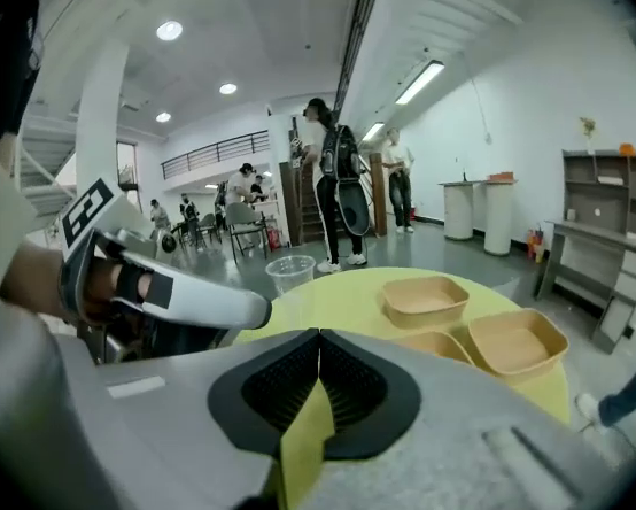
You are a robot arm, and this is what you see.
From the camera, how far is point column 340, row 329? Approx. 1.1 feet.
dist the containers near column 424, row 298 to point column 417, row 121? Approx. 12.5 feet.
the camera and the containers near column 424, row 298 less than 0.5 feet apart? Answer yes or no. No.
